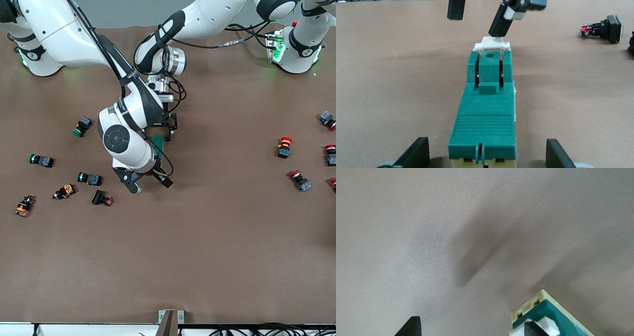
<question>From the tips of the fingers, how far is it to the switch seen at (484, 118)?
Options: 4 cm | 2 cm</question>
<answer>4 cm</answer>
